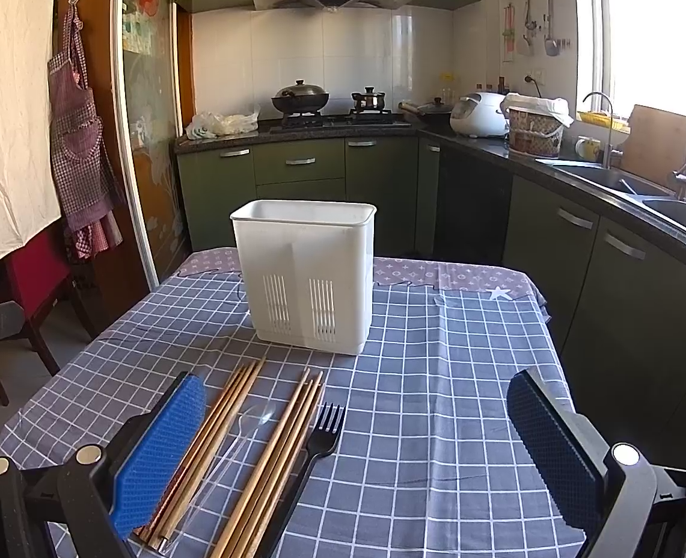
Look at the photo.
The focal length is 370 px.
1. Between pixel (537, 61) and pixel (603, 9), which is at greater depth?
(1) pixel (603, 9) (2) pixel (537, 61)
2
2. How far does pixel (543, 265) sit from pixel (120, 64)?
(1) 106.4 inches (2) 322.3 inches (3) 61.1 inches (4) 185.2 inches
3
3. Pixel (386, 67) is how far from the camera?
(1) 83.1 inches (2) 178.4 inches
1
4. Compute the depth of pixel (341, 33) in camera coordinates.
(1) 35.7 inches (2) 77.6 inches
2
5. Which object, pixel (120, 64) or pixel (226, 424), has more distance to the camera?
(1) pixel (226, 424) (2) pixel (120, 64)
2
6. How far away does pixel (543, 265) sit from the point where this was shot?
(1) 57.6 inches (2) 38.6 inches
2
